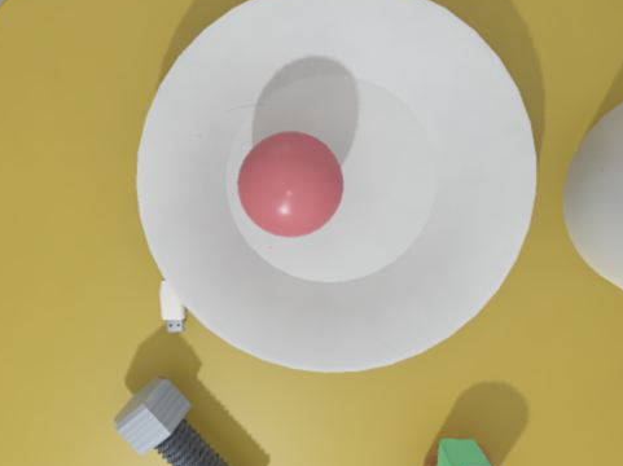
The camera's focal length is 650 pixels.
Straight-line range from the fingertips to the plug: 14.8 cm.
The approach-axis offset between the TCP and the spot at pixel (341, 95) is 14.2 cm.
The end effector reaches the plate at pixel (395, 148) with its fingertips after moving 6.9 cm to the right, 6.3 cm up and 14.1 cm forward.
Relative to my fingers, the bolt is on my left.
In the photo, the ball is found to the right of the gripper.
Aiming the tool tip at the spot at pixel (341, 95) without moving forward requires 4.6 cm to the right and 8.5 cm up.
